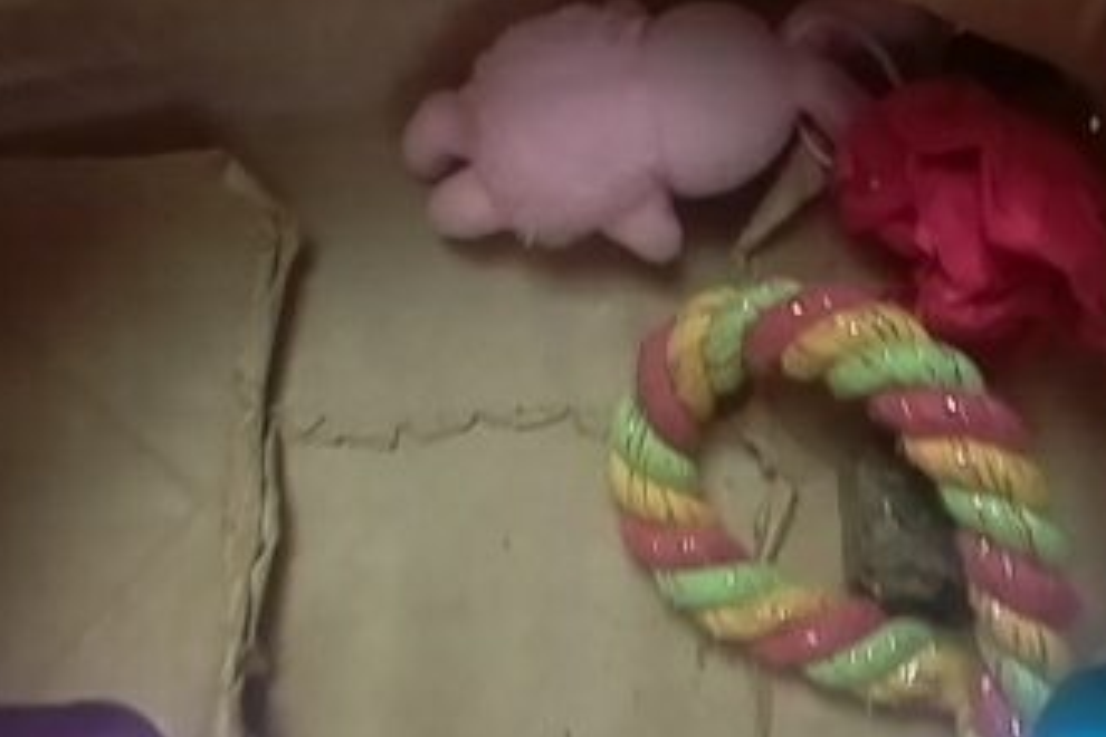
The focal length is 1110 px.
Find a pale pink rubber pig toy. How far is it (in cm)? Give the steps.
Pixel: (611, 125)
Edges: (403, 137), (842, 124)
Size in pixels = √((842 - 403)² + (137 - 124)²) = 439 px
Real size ≈ 9.0 cm
Distance = focal length × real size / size in pixels = 1110 × 9.0 / 439 = 22.8 cm
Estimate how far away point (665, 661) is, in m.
0.232
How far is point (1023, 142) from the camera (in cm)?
18.8
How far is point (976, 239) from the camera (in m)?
0.192
